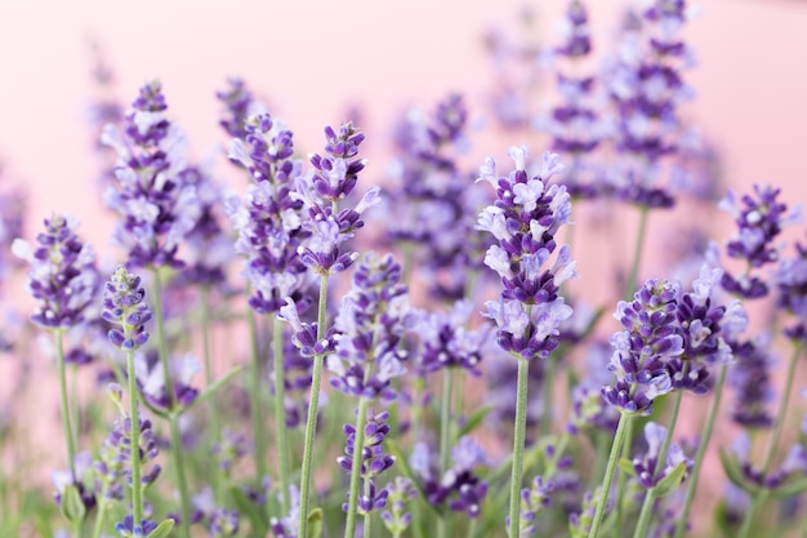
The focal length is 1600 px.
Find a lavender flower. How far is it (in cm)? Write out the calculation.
Pixel: (526, 256)
Opposite edges: (524, 147), (529, 359)
Apparent size = sqrt((529 - 524)^2 + (359 - 147)^2) = 212 px
Real size ≈ 4.1 cm
Distance = focal length * real size / apparent size = 1600 * 4.1 / 212 = 30.9 cm
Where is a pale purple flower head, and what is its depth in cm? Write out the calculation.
Pixel: (151, 183)
Opposite edges: (145, 85), (156, 266)
Apparent size = sqrt((156 - 145)^2 + (266 - 85)^2) = 181 px
Real size ≈ 4.1 cm
Distance = focal length * real size / apparent size = 1600 * 4.1 / 181 = 36.2 cm
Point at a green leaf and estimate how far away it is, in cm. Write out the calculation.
Pixel: (213, 388)
Opposite edges: (178, 413), (244, 367)
Apparent size = sqrt((244 - 178)^2 + (413 - 367)^2) = 80 px
Real size ≈ 1.9 cm
Distance = focal length * real size / apparent size = 1600 * 1.9 / 80 = 38.0 cm
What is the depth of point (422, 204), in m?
0.466
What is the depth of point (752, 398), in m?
0.456
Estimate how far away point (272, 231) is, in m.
0.330
